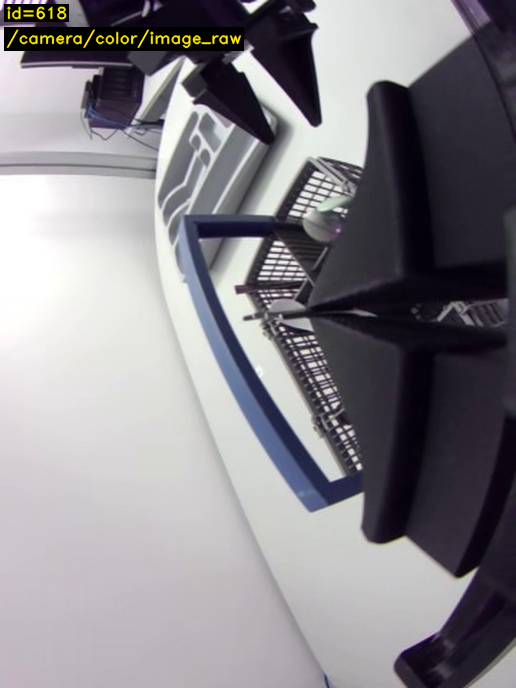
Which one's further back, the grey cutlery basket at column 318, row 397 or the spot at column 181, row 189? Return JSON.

{"value": "spot at column 181, row 189"}

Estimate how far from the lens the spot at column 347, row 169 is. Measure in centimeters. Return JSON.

{"value_cm": 23.2}

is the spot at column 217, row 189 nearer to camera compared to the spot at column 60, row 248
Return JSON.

{"value": true}

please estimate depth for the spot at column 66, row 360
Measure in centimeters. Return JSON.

{"value_cm": 67.1}

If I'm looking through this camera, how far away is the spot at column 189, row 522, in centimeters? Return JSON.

{"value_cm": 58.9}

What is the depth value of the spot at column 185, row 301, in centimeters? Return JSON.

{"value_cm": 75.8}

